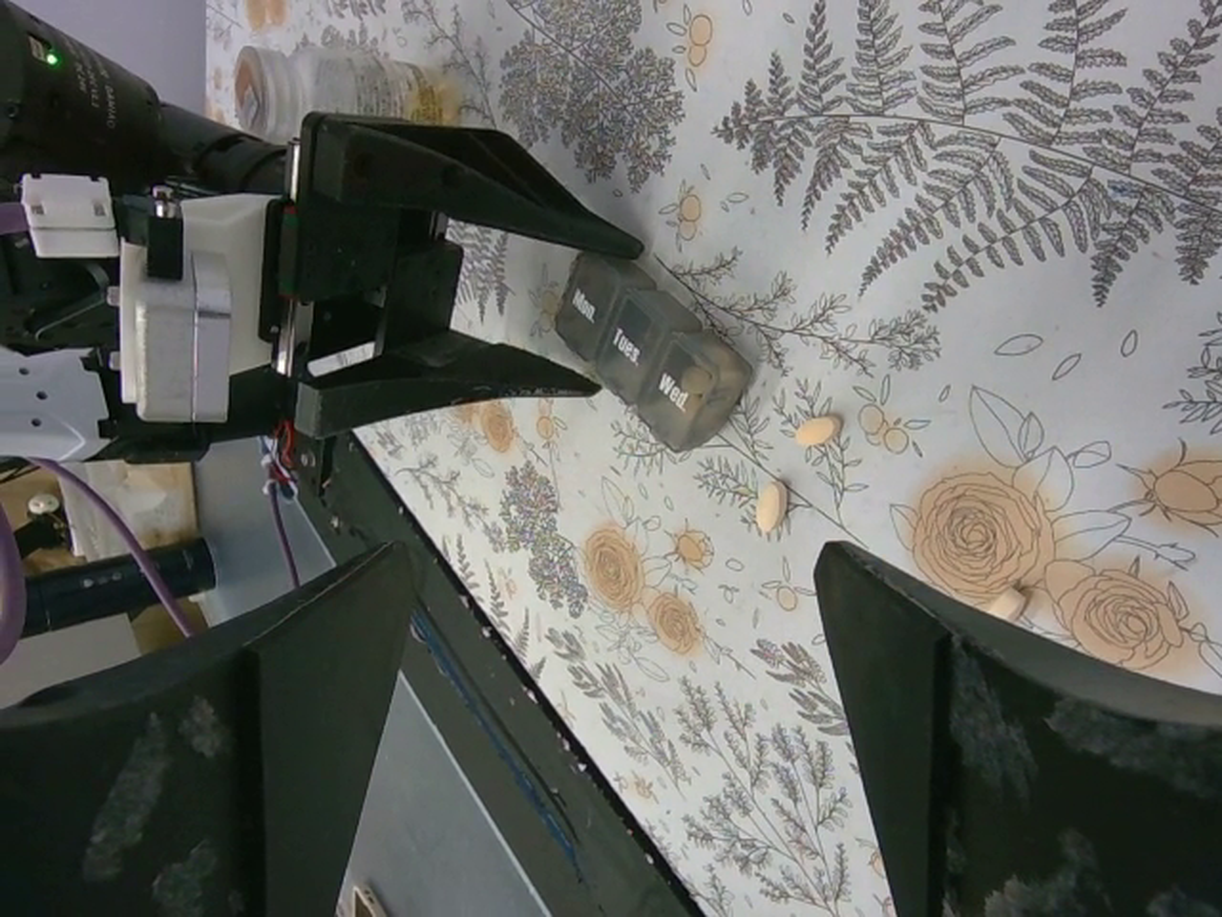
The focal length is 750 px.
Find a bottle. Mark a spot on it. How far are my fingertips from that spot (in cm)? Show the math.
Where the fingertips would meet: pixel (609, 564), depth ≈ 14.9 cm
Bottle: pixel (277, 86), depth ≈ 32.4 cm
Ahead = object depth − fingertip depth = 32.4 − 14.9 = 17.5 cm
Right of the fingertips ≈ -14.8 cm
Down from the fingertips ≈ -18.6 cm
Distance = √(ahead² + right² + down²) = √(17.5² + (-14.8)² + (-18.6)²) = 29.5 cm
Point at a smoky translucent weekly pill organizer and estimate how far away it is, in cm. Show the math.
Position in the image: (652, 352)
Edge pixels: (609, 389), (682, 305)
Size in the image = √((682 − 609)² + (389 − 305)²) = 111 px
Real size ≈ 4.4 cm
Depth = focal length × real size / size in the image = 750 × 4.4 / 111 = 29.7 cm
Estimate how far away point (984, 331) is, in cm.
21.1
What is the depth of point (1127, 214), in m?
0.181
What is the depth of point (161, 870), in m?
0.071
